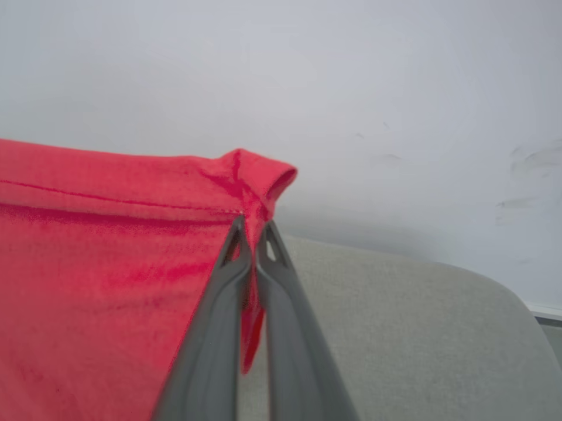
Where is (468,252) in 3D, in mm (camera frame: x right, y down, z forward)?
(365, 82, 592)

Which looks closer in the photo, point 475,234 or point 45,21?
point 45,21

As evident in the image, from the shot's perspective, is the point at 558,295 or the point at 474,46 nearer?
the point at 474,46

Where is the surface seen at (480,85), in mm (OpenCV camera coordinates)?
(238, -150, 356)

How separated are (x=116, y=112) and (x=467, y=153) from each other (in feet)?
1.747

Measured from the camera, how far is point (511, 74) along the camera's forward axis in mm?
345

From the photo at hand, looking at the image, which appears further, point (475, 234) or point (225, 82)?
point (475, 234)

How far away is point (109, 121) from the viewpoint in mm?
440

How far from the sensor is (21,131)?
0.475 m

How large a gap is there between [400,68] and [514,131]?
18.3 centimetres

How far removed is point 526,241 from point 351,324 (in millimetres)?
441

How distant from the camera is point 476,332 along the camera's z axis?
33.6 centimetres

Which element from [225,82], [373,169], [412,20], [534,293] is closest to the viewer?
[412,20]

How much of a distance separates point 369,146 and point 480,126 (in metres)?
0.140

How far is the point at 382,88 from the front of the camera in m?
0.369

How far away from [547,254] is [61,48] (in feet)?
2.926

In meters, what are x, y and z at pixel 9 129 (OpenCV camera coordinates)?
(-0.514, -0.154, 0.473)

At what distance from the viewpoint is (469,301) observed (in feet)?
1.195

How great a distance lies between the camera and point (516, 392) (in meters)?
0.301

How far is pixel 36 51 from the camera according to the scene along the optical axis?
0.362 m

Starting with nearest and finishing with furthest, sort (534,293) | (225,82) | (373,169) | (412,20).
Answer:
(412,20)
(225,82)
(373,169)
(534,293)

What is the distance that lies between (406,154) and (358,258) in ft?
0.578

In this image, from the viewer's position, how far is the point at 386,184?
19.11 inches
